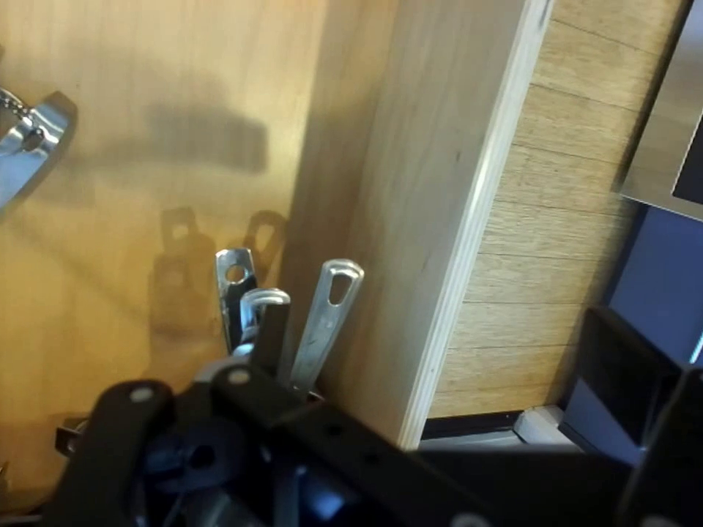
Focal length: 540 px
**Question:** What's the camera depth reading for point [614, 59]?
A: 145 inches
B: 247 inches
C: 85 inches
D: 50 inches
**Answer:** D

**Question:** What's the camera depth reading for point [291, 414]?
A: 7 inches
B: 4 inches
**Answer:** B

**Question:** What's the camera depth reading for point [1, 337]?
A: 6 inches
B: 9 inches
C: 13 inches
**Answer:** B

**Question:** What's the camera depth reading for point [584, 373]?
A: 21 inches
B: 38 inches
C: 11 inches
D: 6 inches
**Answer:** D

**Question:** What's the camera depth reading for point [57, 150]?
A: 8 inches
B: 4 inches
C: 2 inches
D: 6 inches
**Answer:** A

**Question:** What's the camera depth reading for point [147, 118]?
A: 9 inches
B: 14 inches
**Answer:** A

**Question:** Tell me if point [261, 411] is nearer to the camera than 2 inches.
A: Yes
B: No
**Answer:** B

